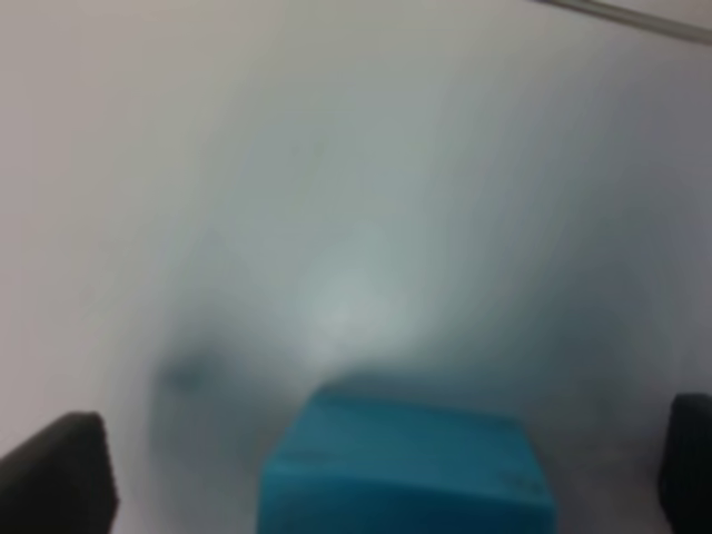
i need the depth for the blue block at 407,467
The depth at the blue block at 407,467 is 11.0 cm.
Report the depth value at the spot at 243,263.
The spot at 243,263 sits 13.7 cm from the camera.
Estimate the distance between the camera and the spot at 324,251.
The camera is separated from the spot at 324,251 by 13.5 cm.
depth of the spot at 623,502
From where the picture was taken, the spot at 623,502 is about 13.1 cm away.
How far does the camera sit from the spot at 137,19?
The camera is separated from the spot at 137,19 by 13.7 cm.
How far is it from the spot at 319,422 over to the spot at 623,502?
Between the spot at 319,422 and the spot at 623,502, the distance is 6.1 cm.
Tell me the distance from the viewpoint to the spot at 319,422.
From the look of it, the spot at 319,422 is 12.4 cm from the camera.
